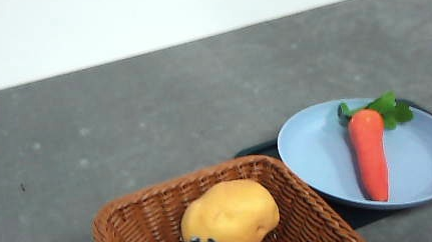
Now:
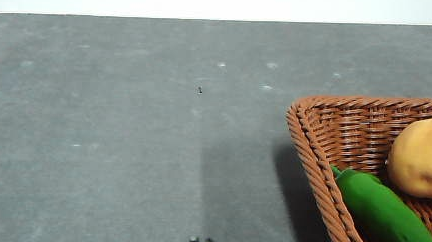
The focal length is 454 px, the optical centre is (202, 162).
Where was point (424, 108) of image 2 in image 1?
[200, 180]
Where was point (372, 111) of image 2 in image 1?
[162, 196]
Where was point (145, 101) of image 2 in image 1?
out of view
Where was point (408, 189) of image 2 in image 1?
out of view
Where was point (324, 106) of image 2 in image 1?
[123, 208]
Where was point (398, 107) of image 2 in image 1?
[180, 186]
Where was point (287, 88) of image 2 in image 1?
[101, 157]
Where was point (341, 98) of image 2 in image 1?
[135, 195]
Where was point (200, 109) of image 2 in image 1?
[27, 213]
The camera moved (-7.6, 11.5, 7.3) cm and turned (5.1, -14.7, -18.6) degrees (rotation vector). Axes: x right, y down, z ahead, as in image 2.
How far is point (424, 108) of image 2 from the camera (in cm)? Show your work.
In image 1: (200, 180)
Lens distortion: small
Without the rotation = (200, 180) rotated by (-5.1, 14.7, 18.6) degrees = (305, 239)
Disparity in y = 239 - 108 = 131 px
Pixels from centre = 239 - 162 = 77 px
Depth = (focal length × move down - pixels from centre × move ahead) / disparity = (454 × 11.5 - 77 × 7.3) / 131 = (5221 - 562.1) / 131 = 4658.9 / 131 = 35.6 cm
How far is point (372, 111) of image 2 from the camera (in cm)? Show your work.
In image 1: (162, 196)
Lens distortion: small
Without the rotation = (162, 196) rotated by (-5.1, 14.7, 18.6) degrees = (262, 241)
Disparity in y = 241 - 111 = 130 px
Pixels from centre = 241 - 162 = 79 px
Depth = (focal length × move down - pixels from centre × move ahead) / disparity = (454 × 11.5 - 79 × 7.3) / 130 = (5221 - 576.7) / 130 = 4644.3 / 130 = 35.7 cm
